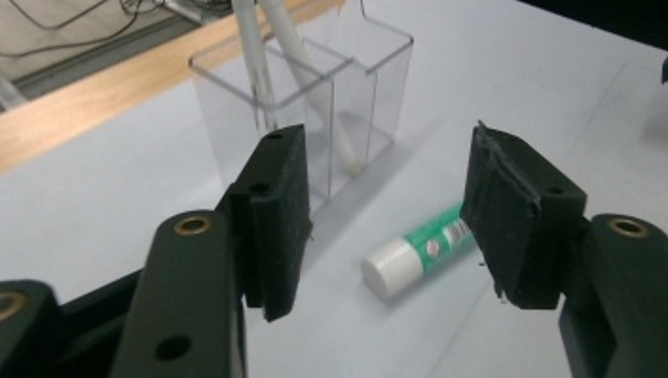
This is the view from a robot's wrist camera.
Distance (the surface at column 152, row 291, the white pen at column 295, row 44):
180mm
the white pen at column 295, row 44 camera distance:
218mm
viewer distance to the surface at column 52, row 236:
261mm
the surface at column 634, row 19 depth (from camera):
838mm
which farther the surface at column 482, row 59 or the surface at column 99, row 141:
the surface at column 482, row 59
